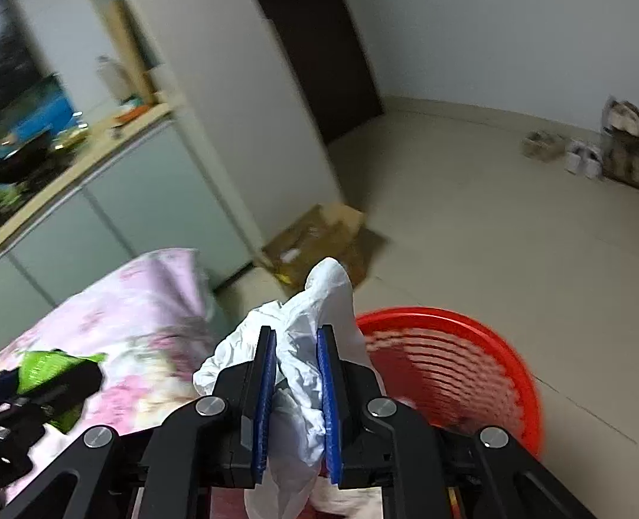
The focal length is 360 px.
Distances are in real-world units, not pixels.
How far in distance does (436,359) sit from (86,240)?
1176mm

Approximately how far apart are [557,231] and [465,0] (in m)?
1.174

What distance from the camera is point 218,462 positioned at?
0.065m

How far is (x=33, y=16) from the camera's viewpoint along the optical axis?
93.6cm

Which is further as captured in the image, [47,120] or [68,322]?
[47,120]

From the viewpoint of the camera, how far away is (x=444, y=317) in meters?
0.268

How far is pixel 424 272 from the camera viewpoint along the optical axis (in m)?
1.193

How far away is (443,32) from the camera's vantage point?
157.2 centimetres

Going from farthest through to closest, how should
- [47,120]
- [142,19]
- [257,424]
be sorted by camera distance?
[47,120] > [142,19] > [257,424]

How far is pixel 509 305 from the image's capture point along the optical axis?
0.974 meters

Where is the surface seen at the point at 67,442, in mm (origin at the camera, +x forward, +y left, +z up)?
(268, 251, -190)

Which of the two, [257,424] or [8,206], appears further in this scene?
[8,206]

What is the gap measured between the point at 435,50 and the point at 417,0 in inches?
11.95

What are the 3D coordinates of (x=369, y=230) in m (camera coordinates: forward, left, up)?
(1.449, -0.203, 0.115)

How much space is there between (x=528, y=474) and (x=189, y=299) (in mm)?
454

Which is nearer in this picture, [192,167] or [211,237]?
[192,167]

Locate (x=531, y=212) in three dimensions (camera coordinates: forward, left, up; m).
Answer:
(1.193, -0.802, 0.169)

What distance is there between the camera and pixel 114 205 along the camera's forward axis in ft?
3.512

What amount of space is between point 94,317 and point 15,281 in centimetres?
90.3

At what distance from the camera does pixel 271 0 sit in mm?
1610

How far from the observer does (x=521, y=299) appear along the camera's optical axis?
97.3 centimetres

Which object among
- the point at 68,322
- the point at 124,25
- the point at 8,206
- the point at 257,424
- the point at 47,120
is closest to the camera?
the point at 257,424

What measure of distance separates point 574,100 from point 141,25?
1740 millimetres
